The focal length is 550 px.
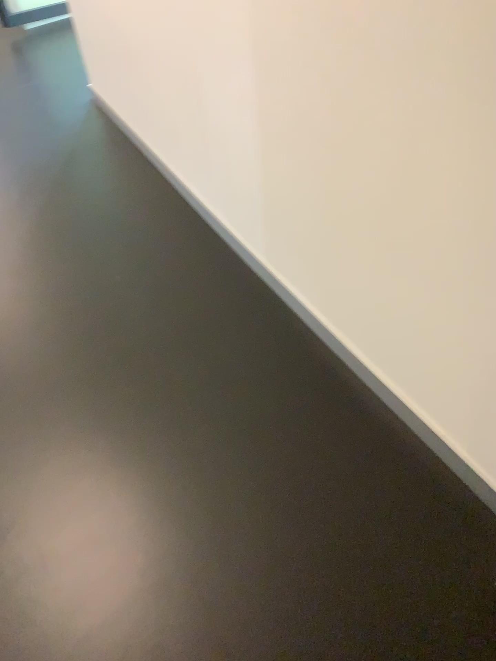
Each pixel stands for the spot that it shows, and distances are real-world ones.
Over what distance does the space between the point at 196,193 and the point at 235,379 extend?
1.08m

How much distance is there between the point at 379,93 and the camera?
1129mm

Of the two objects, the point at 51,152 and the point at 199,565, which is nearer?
the point at 199,565

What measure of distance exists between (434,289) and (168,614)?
963mm

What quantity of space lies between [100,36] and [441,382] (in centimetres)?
265

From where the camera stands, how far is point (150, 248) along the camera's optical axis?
234cm

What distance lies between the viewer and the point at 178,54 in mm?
2002

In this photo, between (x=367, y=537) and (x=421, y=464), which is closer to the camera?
(x=367, y=537)

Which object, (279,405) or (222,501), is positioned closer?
(222,501)

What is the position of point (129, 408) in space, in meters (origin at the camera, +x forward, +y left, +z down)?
(1.72, 0.38, 0.25)

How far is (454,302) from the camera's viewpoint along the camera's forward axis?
1.18 meters

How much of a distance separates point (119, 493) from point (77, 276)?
1052mm

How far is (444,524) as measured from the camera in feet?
4.44

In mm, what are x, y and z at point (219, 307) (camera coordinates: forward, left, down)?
(2018, 108, -79)

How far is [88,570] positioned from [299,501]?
558 millimetres

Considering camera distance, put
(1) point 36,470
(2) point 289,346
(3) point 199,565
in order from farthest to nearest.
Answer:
(2) point 289,346
(1) point 36,470
(3) point 199,565

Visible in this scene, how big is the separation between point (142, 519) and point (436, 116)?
1.18 meters

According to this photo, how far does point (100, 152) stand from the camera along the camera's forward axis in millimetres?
3039

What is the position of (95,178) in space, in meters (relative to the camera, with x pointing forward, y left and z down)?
(2.83, 0.79, -0.78)

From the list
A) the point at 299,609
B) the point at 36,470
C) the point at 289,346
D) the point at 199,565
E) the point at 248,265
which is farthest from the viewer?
the point at 248,265

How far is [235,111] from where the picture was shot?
1.76 m

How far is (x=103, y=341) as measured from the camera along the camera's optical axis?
1.96 m

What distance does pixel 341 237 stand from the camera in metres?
1.50
